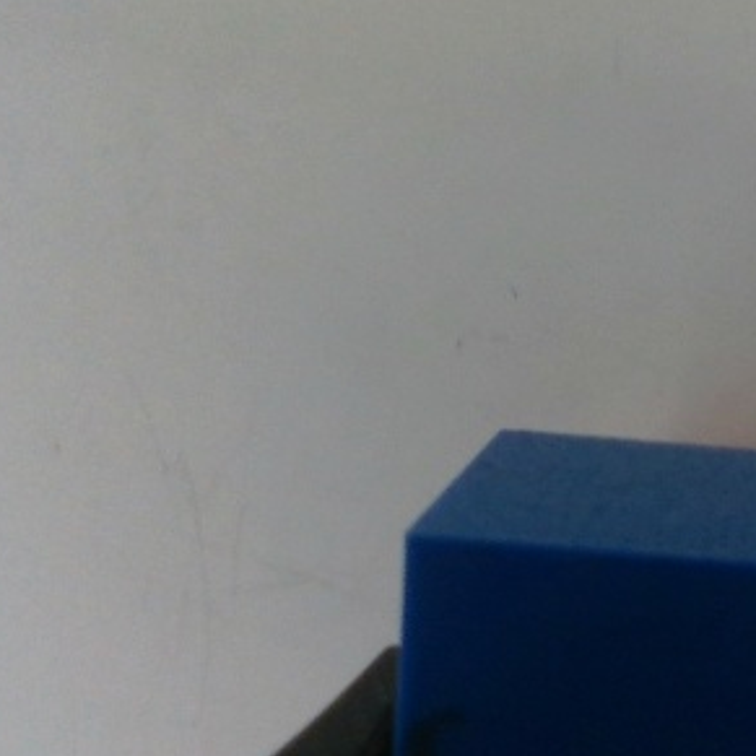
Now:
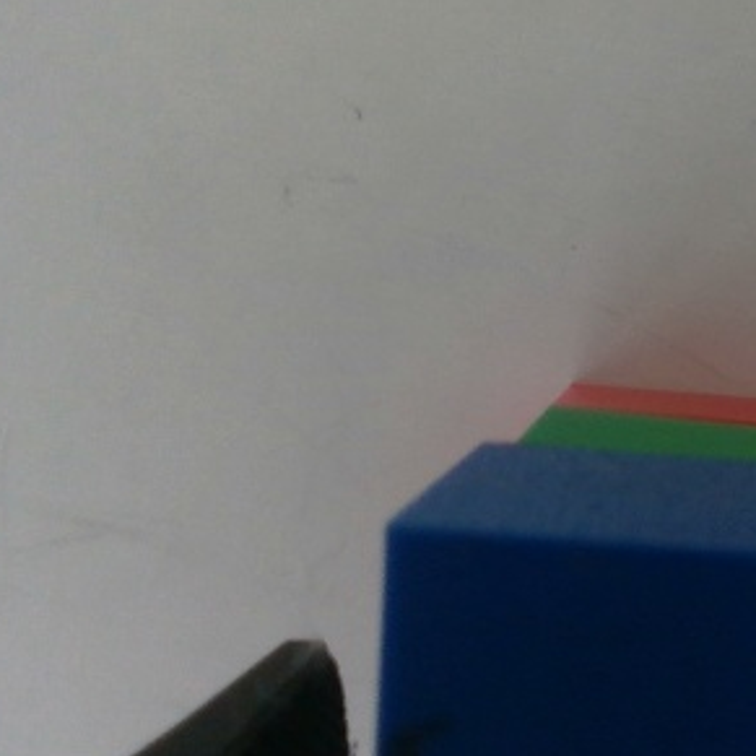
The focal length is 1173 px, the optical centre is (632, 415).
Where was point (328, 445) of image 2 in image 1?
hidden
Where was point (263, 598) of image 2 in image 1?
hidden
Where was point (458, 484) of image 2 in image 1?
on the gripper
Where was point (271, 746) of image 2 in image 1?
on the gripper
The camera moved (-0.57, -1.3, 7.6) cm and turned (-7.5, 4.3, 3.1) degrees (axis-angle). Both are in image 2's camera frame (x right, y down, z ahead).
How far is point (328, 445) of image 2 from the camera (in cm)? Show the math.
Same point in image 1: hidden, so can't triangulate
Estimated depth ≈ 21.8 cm
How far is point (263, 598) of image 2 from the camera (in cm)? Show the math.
Same point in image 1: hidden, so can't triangulate
Estimated depth ≈ 22.1 cm
